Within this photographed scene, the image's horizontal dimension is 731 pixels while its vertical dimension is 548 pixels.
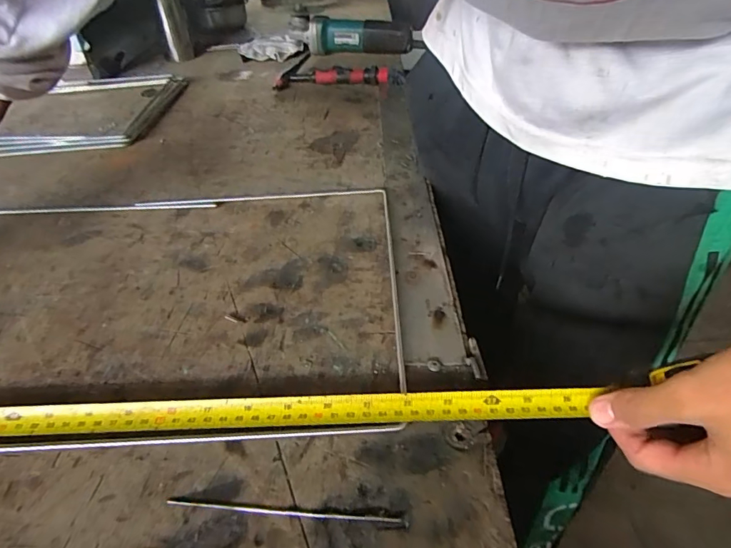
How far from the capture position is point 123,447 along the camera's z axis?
27.3cm

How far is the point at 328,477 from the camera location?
25.8 cm

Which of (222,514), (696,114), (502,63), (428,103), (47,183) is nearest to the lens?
(222,514)

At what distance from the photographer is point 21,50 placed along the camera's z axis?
0.274 m

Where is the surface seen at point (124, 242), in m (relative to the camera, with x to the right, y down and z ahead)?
(-0.244, -0.032, 0.452)

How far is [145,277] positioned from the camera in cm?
40.6

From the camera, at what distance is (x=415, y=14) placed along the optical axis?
1.980 m

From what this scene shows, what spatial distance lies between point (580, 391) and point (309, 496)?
0.180 meters

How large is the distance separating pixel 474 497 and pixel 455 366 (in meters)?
0.089

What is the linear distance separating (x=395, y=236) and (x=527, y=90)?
169 millimetres

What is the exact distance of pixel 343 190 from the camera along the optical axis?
519 millimetres

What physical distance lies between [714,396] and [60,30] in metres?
0.423

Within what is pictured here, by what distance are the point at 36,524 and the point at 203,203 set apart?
0.337 meters

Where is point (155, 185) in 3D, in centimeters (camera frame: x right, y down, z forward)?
(-25.7, -10.9, 54.6)

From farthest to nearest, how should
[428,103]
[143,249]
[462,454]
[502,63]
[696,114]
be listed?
[428,103] → [143,249] → [502,63] → [696,114] → [462,454]

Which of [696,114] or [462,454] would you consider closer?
[462,454]

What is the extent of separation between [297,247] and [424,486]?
0.252 metres

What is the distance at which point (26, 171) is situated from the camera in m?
0.601

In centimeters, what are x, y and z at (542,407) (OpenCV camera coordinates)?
(11.2, 8.5, 28.3)

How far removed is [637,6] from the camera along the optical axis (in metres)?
0.227

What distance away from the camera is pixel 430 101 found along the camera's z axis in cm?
49.2

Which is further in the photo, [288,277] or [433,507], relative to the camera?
[288,277]

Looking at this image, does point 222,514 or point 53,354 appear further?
point 53,354
